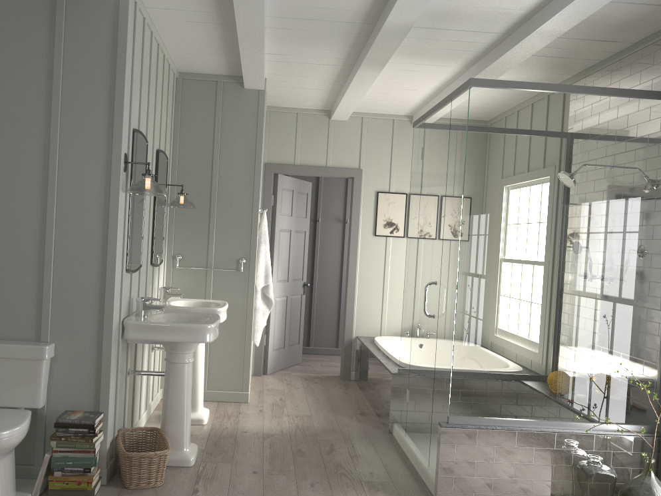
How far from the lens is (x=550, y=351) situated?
3.37 m

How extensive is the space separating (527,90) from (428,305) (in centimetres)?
140

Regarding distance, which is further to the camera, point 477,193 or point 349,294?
point 349,294

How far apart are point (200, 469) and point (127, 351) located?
85 cm

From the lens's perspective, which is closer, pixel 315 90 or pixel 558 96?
pixel 558 96

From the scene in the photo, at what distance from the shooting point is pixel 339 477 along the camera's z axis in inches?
141

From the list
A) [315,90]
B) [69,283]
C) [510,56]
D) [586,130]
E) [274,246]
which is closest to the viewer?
[69,283]

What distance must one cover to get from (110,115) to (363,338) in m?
3.66

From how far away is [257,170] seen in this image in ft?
16.4

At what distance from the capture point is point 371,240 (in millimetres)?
6165

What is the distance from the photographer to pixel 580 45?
3.93 meters

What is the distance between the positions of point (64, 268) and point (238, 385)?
2.26 metres

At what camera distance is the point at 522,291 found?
11.0ft

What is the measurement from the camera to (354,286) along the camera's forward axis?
6127mm

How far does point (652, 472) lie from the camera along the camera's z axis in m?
3.16

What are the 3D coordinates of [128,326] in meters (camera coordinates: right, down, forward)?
(-1.18, 0.46, 3.35)

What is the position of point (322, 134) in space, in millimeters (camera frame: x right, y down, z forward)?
(-84, -1166, 6088)

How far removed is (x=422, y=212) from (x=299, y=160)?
7.46 feet

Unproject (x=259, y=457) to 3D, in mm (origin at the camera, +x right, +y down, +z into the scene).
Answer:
(-465, 1360, 3792)

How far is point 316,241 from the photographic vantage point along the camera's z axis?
291 inches

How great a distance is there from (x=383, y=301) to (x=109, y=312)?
350 cm

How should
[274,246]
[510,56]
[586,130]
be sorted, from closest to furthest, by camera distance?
[586,130] → [510,56] → [274,246]

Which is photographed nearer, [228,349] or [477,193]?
[477,193]
